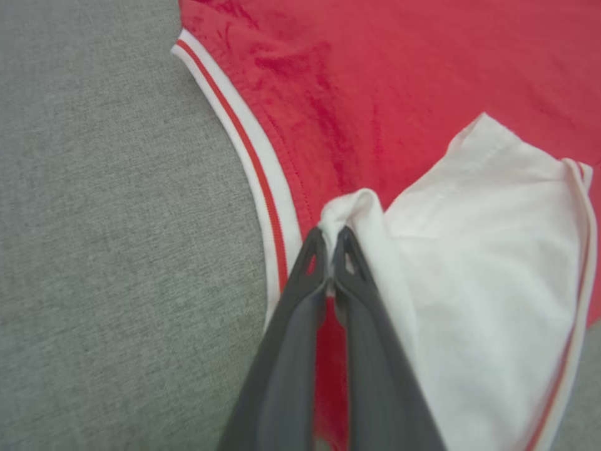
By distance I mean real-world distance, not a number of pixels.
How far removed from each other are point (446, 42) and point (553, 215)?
117mm

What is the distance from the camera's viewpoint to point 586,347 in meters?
0.121

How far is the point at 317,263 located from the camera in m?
0.086

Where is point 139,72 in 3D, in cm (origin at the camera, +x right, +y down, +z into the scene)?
(-8.2, -7.9, 15.6)

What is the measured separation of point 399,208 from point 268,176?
0.189ft

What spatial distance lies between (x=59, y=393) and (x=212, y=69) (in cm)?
14.5

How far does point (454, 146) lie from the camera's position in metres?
0.127

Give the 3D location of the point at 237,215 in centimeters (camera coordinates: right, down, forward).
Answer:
(-2.6, -0.5, 13.0)

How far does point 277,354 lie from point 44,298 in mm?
106

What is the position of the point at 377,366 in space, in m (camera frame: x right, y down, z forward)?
(0.016, 0.028, 0.061)

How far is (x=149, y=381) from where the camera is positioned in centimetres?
11.0

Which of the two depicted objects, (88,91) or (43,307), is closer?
(43,307)

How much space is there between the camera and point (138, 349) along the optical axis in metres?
0.113

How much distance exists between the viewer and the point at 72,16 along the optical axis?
0.570 feet

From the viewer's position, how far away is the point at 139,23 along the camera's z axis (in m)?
0.171

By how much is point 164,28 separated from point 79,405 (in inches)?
7.23

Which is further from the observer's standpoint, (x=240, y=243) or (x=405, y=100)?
(x=405, y=100)

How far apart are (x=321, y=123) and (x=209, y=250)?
0.078m

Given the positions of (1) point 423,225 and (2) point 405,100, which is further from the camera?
(2) point 405,100

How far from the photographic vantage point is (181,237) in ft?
0.414

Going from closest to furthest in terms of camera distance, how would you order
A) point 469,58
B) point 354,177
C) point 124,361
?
point 124,361 < point 354,177 < point 469,58

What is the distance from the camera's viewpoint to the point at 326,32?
163mm

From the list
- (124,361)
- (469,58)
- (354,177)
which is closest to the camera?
(124,361)
